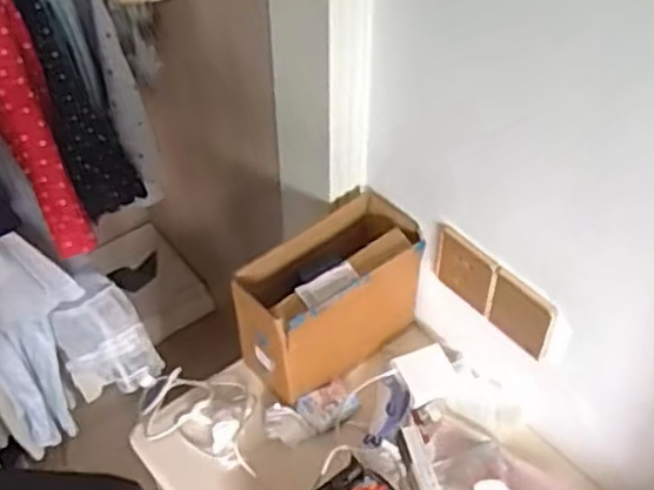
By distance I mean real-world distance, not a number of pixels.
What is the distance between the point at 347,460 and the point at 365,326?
176 millimetres

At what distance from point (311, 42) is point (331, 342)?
0.478 meters

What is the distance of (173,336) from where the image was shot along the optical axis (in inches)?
59.29

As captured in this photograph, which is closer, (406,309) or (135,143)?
(135,143)

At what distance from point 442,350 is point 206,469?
329 mm

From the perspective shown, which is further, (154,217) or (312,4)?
(154,217)

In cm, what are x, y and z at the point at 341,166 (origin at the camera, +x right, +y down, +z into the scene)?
(1.8, -9.5, 100.0)

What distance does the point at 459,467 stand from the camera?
0.944 meters

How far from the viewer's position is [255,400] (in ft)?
3.238

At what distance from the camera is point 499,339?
1.005m

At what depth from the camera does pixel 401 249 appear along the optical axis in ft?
3.134

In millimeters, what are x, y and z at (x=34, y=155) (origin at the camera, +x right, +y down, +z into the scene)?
(-309, -93, 865)

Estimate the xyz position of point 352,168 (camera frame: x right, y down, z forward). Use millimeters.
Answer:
(31, -93, 1005)

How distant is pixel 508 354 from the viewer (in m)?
0.997

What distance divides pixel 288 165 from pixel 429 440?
59.6cm

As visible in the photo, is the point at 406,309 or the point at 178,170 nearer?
the point at 406,309

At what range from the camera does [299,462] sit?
944mm

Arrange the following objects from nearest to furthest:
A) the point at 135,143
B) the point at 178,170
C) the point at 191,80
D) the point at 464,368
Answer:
the point at 135,143, the point at 464,368, the point at 191,80, the point at 178,170

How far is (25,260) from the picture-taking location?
89.0cm

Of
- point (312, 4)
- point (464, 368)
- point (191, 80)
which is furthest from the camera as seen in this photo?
point (191, 80)

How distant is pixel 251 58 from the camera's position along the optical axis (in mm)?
1222

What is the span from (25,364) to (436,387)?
52.1 centimetres

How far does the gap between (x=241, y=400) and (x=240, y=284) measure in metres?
0.164
